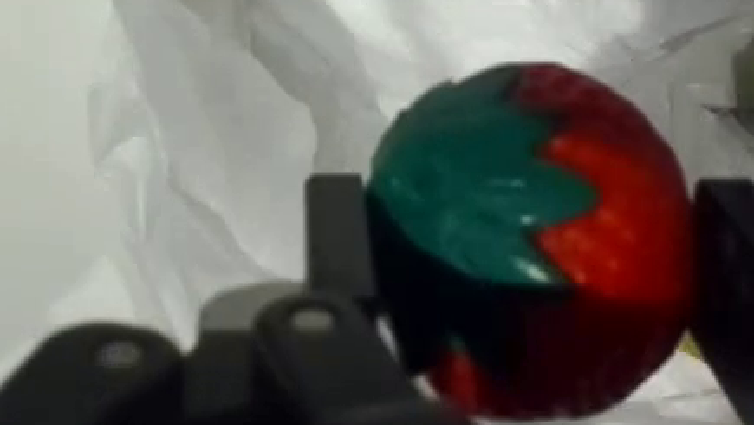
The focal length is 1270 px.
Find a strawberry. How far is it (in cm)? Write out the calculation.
Pixel: (534, 238)
Opposite edges: (518, 62), (544, 419)
Span in pixels = √((544 - 518)² + (419 - 62)²) = 358 px
Physical span ≈ 4.5 cm
Distance from the camera = focal length · physical span / span in pixels = 1270 · 4.5 / 358 = 16.0 cm
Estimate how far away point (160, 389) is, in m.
0.114
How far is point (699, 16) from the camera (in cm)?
31.4
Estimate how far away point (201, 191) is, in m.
0.281
